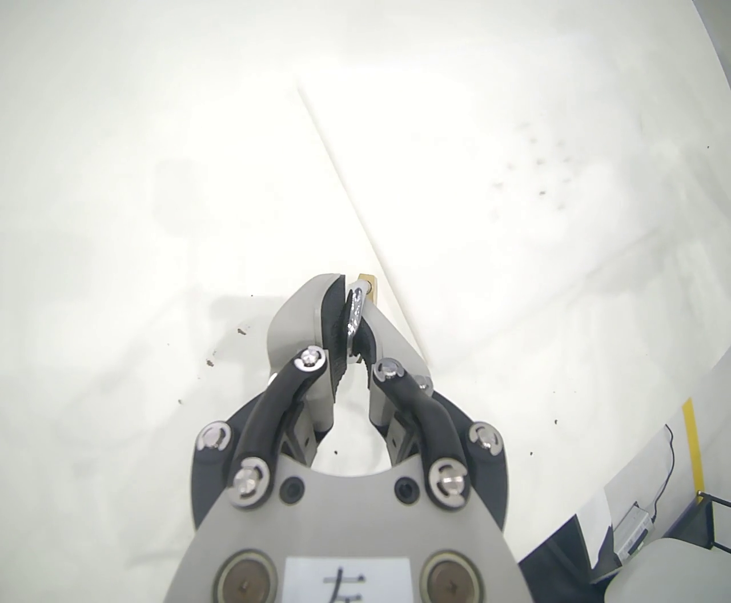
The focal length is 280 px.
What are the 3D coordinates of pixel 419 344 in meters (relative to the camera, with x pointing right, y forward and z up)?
(0.044, 0.185, -0.029)

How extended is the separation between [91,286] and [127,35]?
0.15 metres

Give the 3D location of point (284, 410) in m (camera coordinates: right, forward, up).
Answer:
(-0.020, 0.077, -0.031)

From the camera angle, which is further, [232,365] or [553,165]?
[553,165]

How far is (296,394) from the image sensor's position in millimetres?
82

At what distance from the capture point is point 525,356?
208 mm

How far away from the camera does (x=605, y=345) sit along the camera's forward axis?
0.23 meters

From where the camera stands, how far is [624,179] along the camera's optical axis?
23.7 centimetres

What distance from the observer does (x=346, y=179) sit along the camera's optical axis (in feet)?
0.56

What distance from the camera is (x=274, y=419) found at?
74mm

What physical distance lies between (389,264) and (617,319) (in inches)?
8.89

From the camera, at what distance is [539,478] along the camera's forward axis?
21.5cm

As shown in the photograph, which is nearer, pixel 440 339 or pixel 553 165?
pixel 440 339

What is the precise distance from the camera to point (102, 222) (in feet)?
0.46

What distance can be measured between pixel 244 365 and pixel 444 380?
0.435ft

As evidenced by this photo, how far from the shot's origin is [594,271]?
0.738 feet

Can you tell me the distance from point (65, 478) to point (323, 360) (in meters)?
0.18

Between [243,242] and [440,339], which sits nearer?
[243,242]

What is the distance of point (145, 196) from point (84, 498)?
17.3 cm

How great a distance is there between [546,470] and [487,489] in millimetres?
220

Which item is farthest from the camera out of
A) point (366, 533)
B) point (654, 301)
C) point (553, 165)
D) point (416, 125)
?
point (654, 301)

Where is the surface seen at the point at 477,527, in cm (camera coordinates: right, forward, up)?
(2.8, 6.0, -5.3)

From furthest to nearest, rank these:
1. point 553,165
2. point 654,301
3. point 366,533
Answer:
point 654,301
point 553,165
point 366,533
